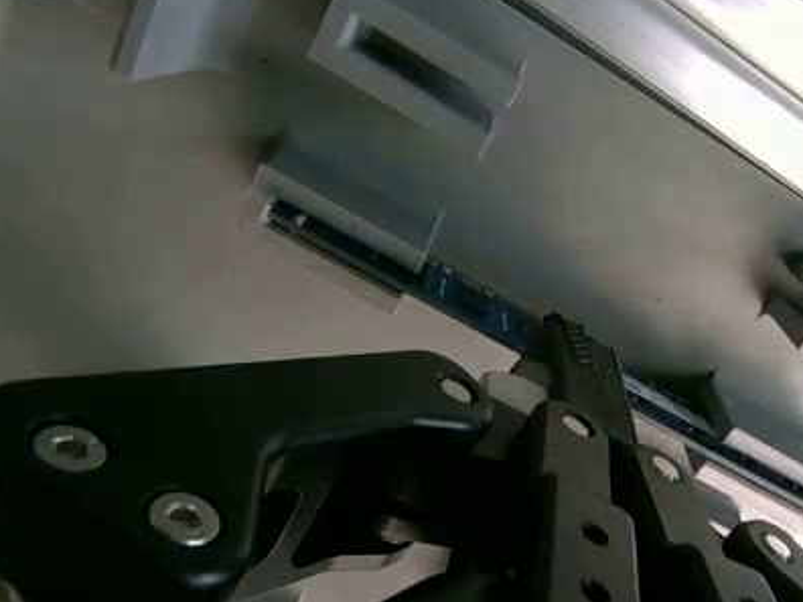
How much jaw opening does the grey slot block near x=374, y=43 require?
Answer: Approximately 15 mm
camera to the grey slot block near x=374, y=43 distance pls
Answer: Approximately 143 mm
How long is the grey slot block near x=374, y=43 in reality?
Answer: Approximately 34 mm
